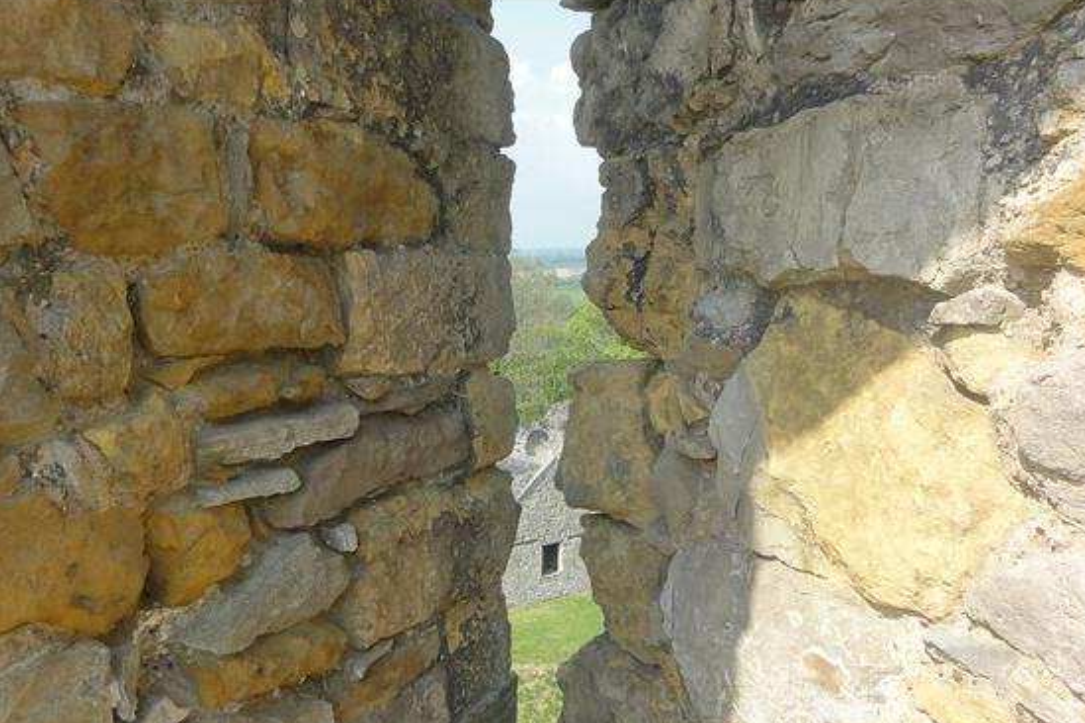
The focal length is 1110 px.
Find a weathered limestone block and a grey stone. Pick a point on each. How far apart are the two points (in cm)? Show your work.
Weathered limestone block: at (886, 477), depth ≈ 117.8 cm
Grey stone: at (848, 190), depth ≈ 117.8 cm
Gap across the image ≈ 30.8 cm
Depth gap = 117.8 − 117.8 = 0.0 cm
Total distance = √(gap across the image² + depth gap²) = √(30.8² + 0.0²) = 30.8 cm
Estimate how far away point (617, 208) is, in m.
1.553
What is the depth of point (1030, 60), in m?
1.034
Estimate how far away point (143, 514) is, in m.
1.220
